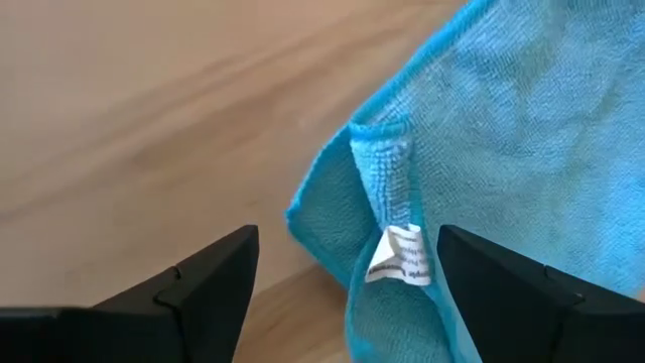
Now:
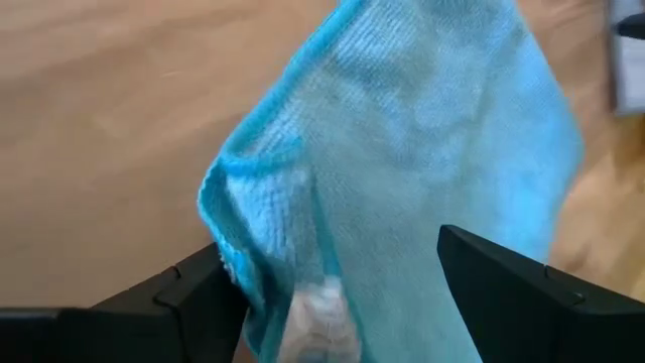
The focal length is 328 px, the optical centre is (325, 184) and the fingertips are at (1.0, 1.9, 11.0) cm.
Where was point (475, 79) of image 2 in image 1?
[602, 74]
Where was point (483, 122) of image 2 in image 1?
[603, 120]
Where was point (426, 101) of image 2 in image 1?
[541, 94]
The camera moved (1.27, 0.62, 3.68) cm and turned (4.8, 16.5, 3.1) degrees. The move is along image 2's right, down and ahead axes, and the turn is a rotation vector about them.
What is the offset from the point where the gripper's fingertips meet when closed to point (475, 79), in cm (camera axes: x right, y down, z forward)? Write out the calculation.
In image 1: (602, 74)
Lens distortion: small
With the camera's turn undone = (602, 74) rotated by (-4.8, -16.5, -3.1) degrees = (461, 109)
Disparity in y = 109 - 79 = 30 px
Pixels from centre = 109 - 184 = -75 px
Depth = (focal length × move down - pixels from centre × move ahead) / disparity = (328 × 0.62 - (-75) × 3.68) / 30 = (203.36 - (-276)) / 30 = 479.36 / 30 = 16.0 cm
Right of the camera = (x - centre x) × depth / focal length = (475 - 325) × 16.0 / 328 = 7.3 cm
Down from the camera = (y - centre y) × depth / focal length = (79 - 184) × 16.0 / 328 = -5.1 cm
Offset = (right, down, depth) - fingertips = (7.3, -5.1, 16.0) - (1.0, 1.9, 11.0) = (6.3, -7.0, 5.0) cm
If I closed now, would that point be between the fingertips? no
